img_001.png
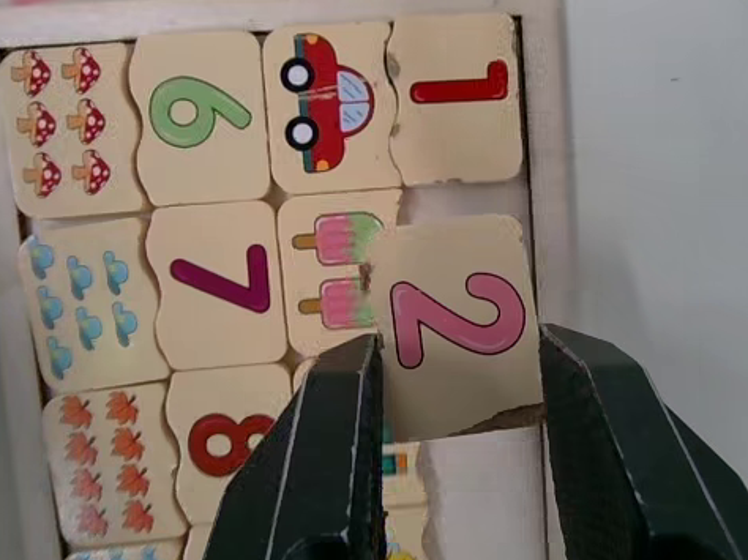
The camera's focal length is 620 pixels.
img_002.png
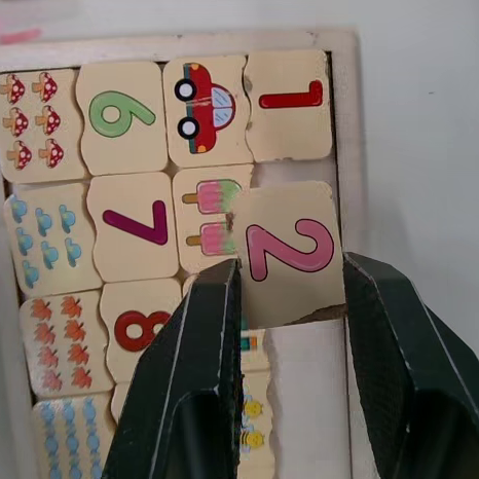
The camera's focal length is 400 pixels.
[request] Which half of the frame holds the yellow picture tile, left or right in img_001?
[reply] Left
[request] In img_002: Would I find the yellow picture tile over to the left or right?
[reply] Left
